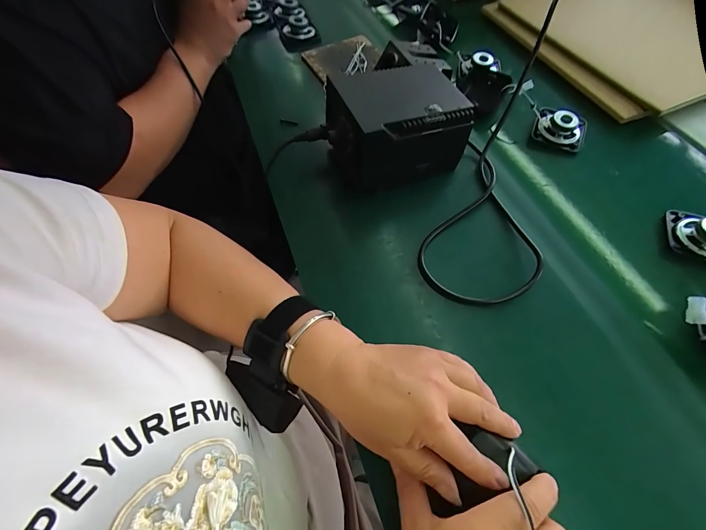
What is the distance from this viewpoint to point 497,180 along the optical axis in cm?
40.8

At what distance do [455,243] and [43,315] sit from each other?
13.57 inches

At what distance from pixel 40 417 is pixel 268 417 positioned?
5.66 inches

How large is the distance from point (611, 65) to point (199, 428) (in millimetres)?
1127

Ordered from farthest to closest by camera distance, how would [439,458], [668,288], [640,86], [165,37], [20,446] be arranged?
[640,86], [165,37], [668,288], [439,458], [20,446]

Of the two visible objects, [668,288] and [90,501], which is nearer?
[90,501]

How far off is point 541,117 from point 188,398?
0.54 m

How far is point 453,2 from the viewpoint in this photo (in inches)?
24.92

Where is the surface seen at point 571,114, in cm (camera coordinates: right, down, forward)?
(29.0, -20.0, 43.6)

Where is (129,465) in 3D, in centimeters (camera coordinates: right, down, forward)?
(-10.9, 9.7, 15.9)

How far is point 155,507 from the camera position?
16.2 centimetres

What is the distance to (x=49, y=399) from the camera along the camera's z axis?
5.67 inches

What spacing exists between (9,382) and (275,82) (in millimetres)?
649

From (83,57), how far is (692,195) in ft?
2.54

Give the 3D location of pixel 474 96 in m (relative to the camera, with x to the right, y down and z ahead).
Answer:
(0.183, -0.253, 0.492)

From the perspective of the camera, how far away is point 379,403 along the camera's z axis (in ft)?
0.71

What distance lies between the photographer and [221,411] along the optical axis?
216 mm

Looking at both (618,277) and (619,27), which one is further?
(619,27)

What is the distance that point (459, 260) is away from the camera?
0.36 m

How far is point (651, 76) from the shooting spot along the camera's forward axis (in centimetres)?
82.1

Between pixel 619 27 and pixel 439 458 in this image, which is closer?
pixel 439 458

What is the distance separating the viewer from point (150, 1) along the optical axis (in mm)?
513

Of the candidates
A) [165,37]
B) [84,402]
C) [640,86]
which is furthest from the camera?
[640,86]
